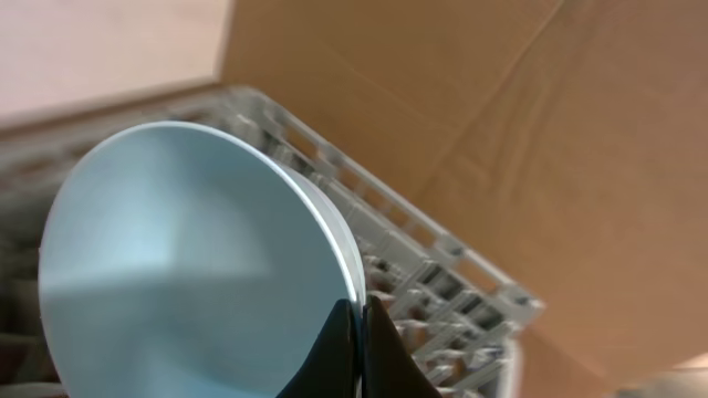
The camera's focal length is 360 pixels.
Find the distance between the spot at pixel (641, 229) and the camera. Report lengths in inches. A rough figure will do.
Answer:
16 in
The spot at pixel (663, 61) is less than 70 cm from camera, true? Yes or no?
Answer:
yes
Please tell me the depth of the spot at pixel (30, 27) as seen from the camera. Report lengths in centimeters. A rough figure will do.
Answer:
36 cm
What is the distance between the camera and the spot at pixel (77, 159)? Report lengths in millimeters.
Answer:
321 mm
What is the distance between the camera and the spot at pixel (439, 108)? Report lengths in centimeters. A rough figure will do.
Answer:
47 cm
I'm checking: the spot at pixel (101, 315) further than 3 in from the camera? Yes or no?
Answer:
yes
